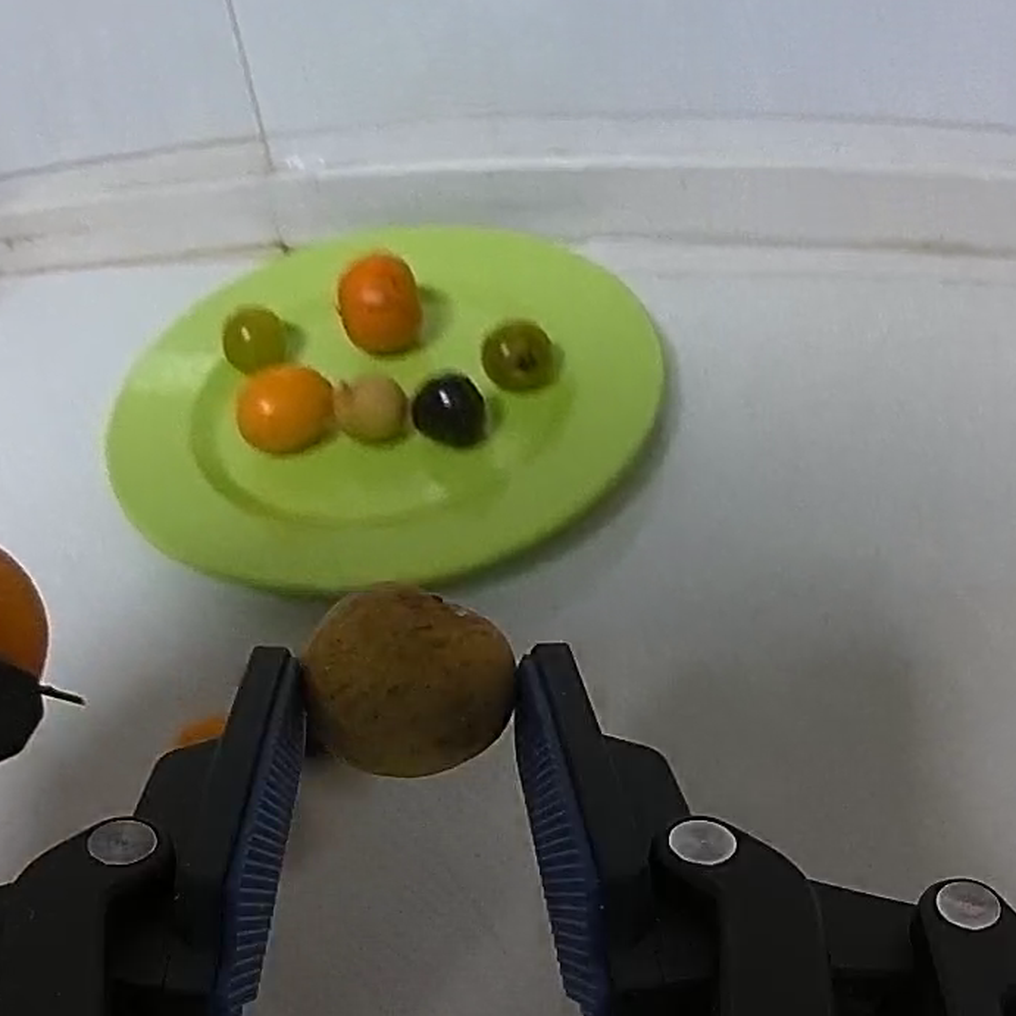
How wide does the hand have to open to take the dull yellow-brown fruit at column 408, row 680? roughly 26 millimeters
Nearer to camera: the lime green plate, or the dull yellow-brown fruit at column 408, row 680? the dull yellow-brown fruit
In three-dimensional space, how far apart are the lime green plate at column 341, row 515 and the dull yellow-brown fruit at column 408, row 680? roughly 208 millimeters
